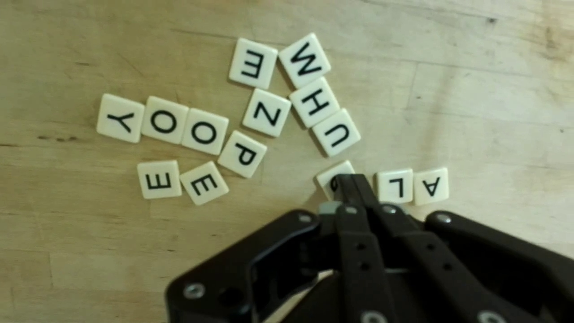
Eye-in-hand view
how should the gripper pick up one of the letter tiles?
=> Pinch it lightly by opposite edges, keeping clear of the neighbouring tiles.
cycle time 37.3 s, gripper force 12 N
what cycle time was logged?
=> The logged cycle time was 37.3 s.
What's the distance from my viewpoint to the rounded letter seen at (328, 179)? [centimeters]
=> 17.3
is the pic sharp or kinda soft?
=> A bit soft and grainy
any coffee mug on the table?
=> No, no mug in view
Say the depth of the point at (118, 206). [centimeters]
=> 16.8
